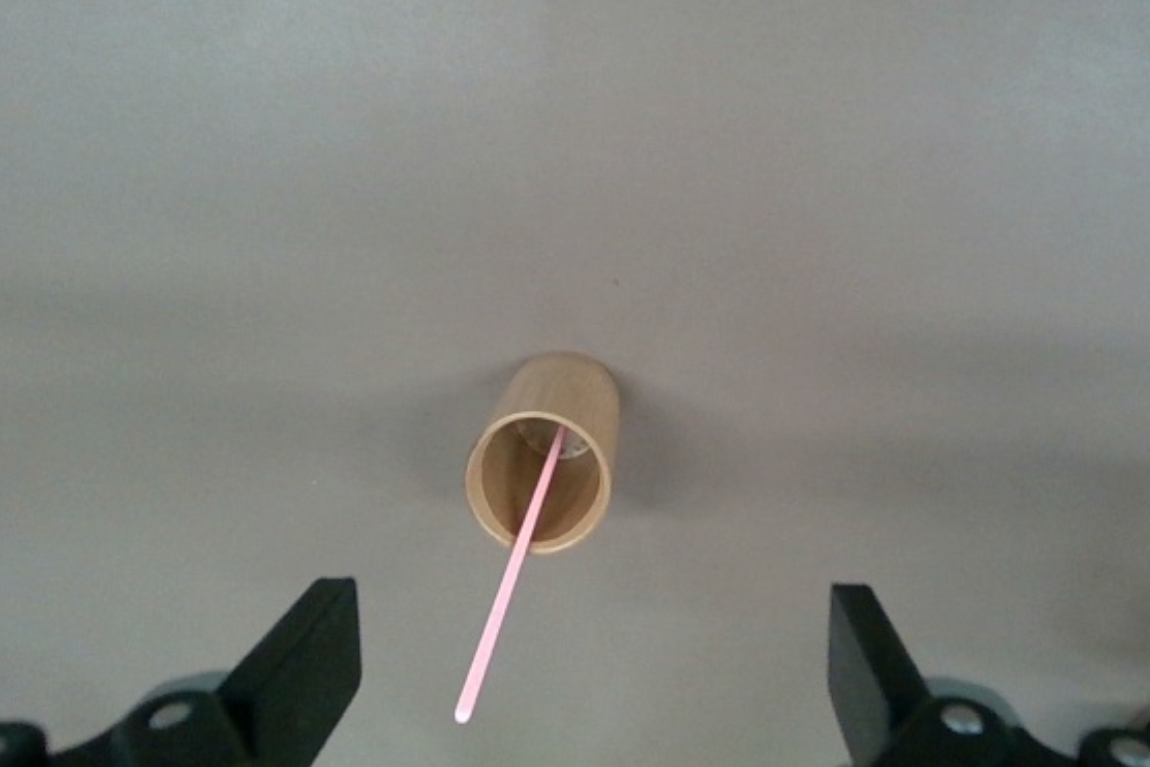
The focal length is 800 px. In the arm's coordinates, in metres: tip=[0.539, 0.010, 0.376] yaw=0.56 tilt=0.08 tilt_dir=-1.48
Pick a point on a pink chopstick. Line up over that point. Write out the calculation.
Pink chopstick: at (555, 451)
Spot straight below the gripper: (652, 295)
Gap right in the picture ≈ -0.057 m
Gap up in the picture ≈ -0.080 m
Picture right, in the arm's axes = (cos(yaw), sin(yaw)) = (cos(0.56), sin(0.56)) = (0.847, 0.531)
Picture up, in the arm's axes = (-sin(yaw), cos(yaw)) = (-0.531, 0.847)
Move = gap right × picture right + gap up × picture up = -0.057 × (0.847, 0.531) + (-0.080) × (-0.531, 0.847) = (-0.006, -0.098) m
Target = tip + move = (0.539, 0.010) + (-0.006, -0.098) = (0.533, -0.088) m
Distance to move = √((-0.006)² + (-0.098)²) = 0.098 m
Lined up before the move (within 0.02 m)? 0.098 ≥ 0.02, so no
